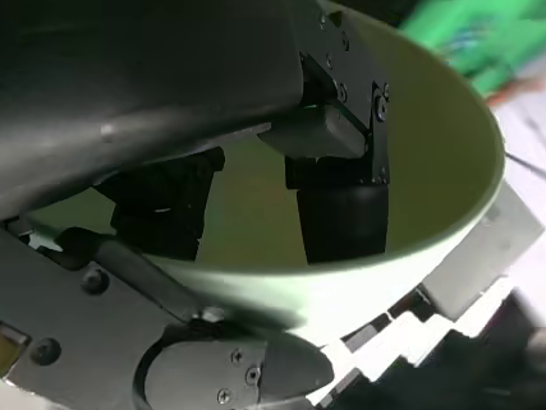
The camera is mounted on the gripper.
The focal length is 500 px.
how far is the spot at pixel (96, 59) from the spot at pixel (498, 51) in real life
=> 1051 mm or so.
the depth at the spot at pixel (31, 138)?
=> It's about 65 mm away.
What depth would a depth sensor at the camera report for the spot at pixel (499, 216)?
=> The spot at pixel (499, 216) sits about 1408 mm away.
